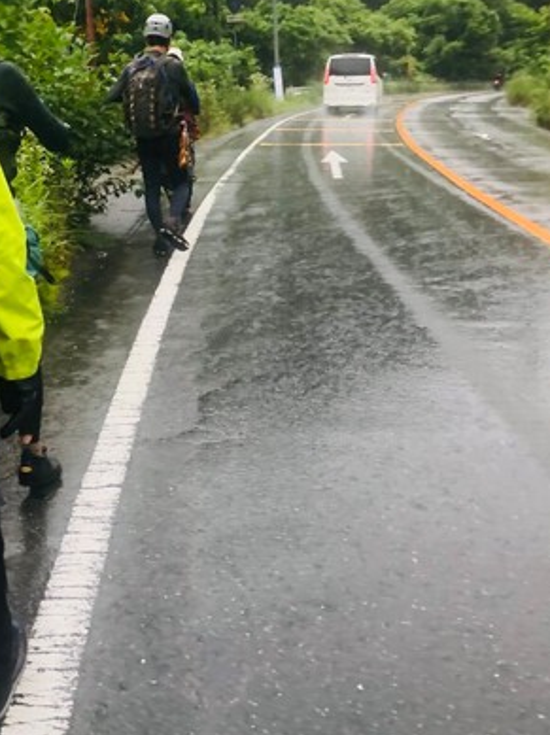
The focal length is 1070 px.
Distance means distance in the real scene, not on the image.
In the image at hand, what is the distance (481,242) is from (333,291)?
2.30 meters

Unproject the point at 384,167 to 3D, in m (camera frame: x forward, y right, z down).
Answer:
(16.07, 1.65, -3.02)

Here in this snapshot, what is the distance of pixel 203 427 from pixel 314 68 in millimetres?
64382

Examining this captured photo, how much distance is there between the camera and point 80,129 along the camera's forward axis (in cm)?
883

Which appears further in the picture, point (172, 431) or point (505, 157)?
point (505, 157)

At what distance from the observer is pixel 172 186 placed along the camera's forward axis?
9.60 meters

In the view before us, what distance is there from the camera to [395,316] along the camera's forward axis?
22.1 ft

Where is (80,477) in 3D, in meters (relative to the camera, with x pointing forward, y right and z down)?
(4.33, -0.78, 0.44)

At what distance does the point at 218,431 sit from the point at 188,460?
361 mm

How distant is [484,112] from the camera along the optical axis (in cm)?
3394

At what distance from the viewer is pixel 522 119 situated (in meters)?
28.8

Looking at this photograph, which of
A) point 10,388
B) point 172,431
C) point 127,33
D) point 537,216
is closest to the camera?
point 10,388

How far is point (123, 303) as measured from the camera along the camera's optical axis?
291 inches

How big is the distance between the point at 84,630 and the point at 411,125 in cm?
2502

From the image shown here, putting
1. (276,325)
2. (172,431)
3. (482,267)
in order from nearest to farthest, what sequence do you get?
(172,431) < (276,325) < (482,267)

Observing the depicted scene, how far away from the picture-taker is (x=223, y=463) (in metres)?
4.42

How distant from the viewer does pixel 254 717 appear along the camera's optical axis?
2.77 metres

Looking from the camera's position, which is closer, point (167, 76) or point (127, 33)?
point (167, 76)

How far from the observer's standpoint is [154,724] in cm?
275

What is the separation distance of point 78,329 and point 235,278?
5.56ft

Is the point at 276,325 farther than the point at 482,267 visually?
No

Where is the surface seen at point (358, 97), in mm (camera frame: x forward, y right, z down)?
(34128, 2679, -8691)

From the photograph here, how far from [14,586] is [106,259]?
578 cm
